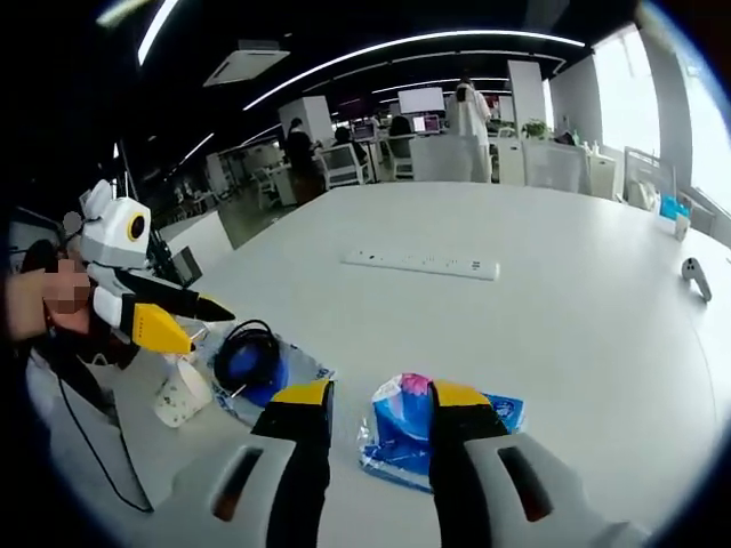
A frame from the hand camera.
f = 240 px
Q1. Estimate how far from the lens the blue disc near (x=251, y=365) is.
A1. 27.3 centimeters

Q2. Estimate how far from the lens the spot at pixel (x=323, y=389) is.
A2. 9.7 centimeters

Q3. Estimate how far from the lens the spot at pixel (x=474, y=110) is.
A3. 178.0 centimeters

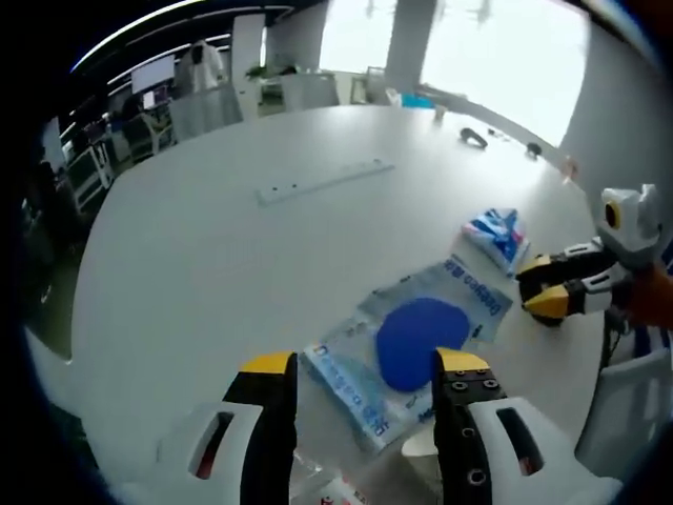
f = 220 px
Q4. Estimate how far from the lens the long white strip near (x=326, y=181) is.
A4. 37.2 centimeters

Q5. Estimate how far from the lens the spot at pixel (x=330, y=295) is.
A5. 22.9 centimeters

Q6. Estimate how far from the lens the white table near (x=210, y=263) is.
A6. 23.4 centimeters

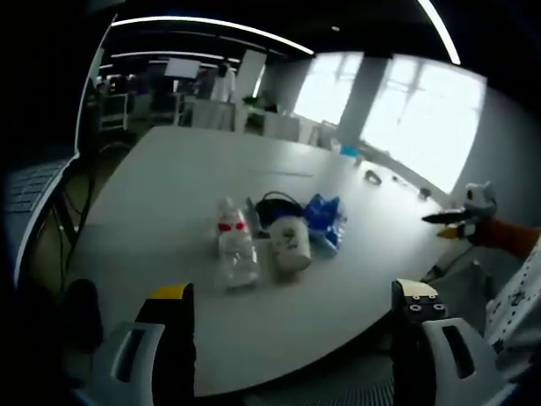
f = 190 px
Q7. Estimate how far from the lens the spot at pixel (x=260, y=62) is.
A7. 453.8 centimeters

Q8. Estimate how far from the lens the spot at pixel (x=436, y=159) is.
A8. 166.1 centimeters

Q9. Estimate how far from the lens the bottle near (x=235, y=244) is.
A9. 27.1 centimeters

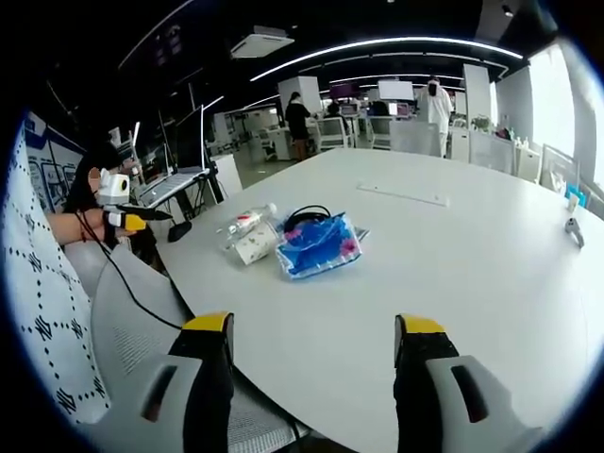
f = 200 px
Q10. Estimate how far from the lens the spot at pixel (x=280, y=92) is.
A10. 479.5 centimeters

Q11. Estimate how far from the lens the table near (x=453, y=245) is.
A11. 33.5 centimeters

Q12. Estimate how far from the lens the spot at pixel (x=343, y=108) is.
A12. 323.5 centimeters

